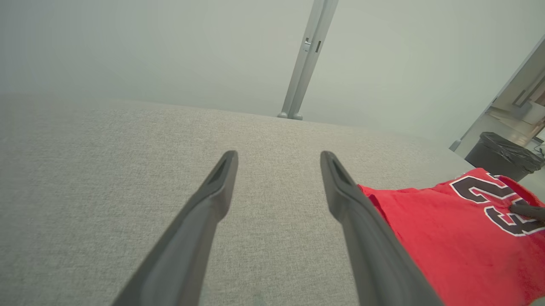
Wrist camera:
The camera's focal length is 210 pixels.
Along the camera's viewing axis, the black bin at 504,155 is 904 mm out.
Looking at the garment at 460,238 and the spot at 270,271, what sits nearer the lens is the spot at 270,271.
Between the black bin at 504,155 and the garment at 460,238, the distance is 1081 mm.
Between the spot at 96,259 and the spot at 340,145, the greater distance from the camera belongs to the spot at 340,145.
